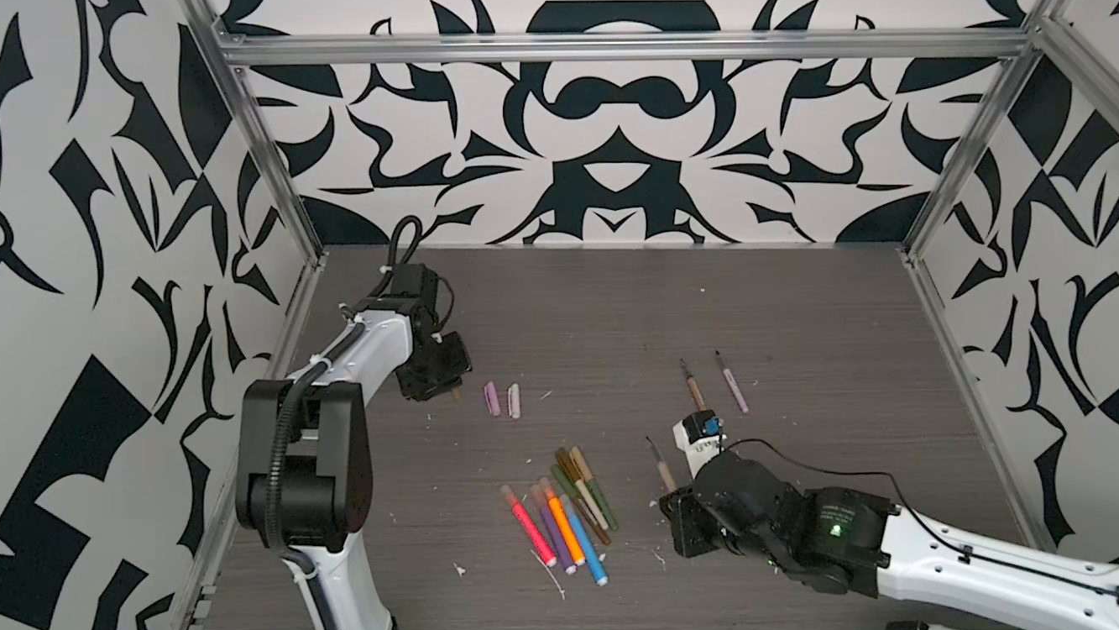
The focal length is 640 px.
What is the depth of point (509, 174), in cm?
115.2
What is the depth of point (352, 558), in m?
0.558
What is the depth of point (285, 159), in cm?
112.2
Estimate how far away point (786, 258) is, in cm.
125.6
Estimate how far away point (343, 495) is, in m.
0.514
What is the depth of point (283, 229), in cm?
119.3
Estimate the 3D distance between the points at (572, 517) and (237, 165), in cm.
77.7
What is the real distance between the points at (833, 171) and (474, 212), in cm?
66.8
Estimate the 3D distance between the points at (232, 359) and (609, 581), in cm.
68.1
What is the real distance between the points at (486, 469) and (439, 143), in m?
0.558
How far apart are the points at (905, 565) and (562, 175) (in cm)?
84.6
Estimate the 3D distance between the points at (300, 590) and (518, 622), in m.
0.332
